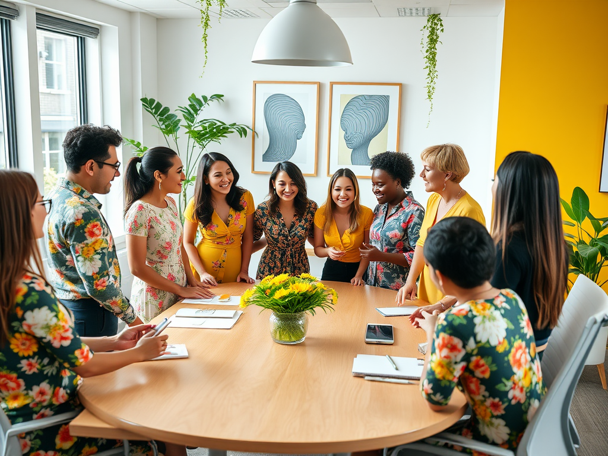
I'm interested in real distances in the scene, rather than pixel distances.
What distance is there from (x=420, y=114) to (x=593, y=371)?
2583 millimetres

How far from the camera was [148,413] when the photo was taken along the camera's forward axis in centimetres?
151

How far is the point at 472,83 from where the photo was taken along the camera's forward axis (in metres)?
4.76

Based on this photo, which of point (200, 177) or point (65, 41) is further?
point (65, 41)

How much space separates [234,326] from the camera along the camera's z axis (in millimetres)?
2301

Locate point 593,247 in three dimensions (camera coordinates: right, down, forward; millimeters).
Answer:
(1995, 133, 3623)

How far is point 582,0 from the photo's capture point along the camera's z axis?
13.0 ft

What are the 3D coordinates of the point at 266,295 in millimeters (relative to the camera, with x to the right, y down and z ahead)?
(-140, 256, 1983)

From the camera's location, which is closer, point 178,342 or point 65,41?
point 178,342

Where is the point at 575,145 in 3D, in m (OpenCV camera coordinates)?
(2.12, -0.64, 4.12)

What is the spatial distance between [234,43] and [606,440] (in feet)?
14.5

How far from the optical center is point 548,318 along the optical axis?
1.84 m

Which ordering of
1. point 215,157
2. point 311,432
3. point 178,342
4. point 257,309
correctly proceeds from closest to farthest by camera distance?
point 311,432, point 178,342, point 257,309, point 215,157

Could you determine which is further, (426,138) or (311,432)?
(426,138)

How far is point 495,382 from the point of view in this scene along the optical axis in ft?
4.94

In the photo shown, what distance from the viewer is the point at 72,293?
2.26m

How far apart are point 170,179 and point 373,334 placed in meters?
1.32

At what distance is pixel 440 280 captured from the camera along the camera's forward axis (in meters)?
1.56

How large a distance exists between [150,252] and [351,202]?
49.3 inches

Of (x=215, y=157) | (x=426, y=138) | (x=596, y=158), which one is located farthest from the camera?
(x=426, y=138)

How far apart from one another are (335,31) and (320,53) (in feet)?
0.50

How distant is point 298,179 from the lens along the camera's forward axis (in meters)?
3.24

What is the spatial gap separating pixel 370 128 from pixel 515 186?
3.28m
